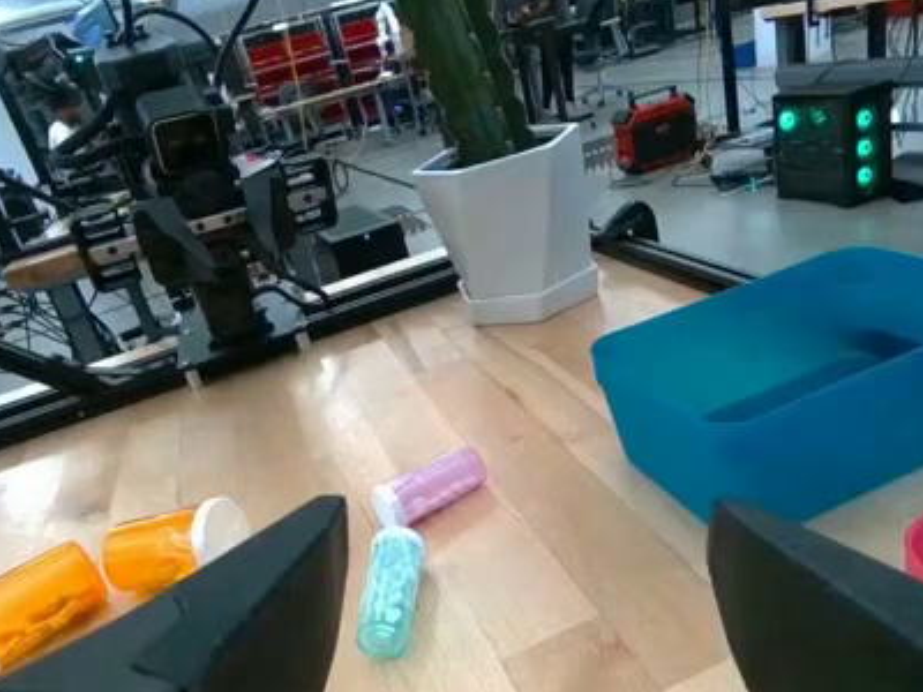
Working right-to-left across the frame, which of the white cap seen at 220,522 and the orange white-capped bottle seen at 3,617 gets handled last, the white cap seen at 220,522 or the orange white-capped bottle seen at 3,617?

The orange white-capped bottle

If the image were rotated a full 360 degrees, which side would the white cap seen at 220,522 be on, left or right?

Left

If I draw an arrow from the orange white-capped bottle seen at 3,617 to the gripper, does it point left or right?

Right

